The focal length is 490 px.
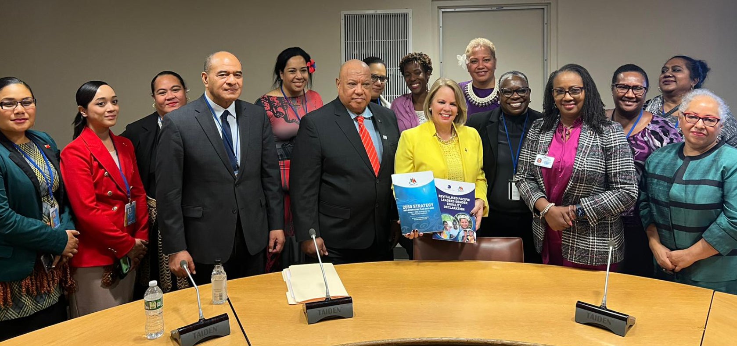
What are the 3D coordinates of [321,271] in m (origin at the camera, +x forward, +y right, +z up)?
(2.16, -0.21, -0.43)

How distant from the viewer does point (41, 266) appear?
239cm

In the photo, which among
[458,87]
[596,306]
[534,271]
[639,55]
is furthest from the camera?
[639,55]

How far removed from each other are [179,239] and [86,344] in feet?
2.80

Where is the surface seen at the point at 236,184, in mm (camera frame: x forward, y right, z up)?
(2547, -685, -61)

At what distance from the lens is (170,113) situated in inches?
98.7

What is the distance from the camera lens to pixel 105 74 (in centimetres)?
526

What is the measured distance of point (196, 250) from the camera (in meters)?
2.54

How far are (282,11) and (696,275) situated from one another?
4.27 meters

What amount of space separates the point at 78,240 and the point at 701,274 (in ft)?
10.1

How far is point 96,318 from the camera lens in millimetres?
1822

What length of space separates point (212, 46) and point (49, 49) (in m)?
1.75

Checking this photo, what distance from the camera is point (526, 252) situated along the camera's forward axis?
306 centimetres

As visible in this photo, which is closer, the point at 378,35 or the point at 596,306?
the point at 596,306

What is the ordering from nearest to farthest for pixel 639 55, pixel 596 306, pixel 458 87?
1. pixel 596 306
2. pixel 458 87
3. pixel 639 55

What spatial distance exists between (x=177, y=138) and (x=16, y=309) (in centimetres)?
107

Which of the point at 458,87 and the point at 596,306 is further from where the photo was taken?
the point at 458,87

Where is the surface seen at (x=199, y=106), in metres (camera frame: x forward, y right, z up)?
(2.55, -0.87, 0.35)

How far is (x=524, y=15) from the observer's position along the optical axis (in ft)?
16.6

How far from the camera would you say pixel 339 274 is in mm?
2254

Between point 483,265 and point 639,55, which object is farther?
point 639,55

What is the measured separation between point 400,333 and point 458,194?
90cm

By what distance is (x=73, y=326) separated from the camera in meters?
1.76
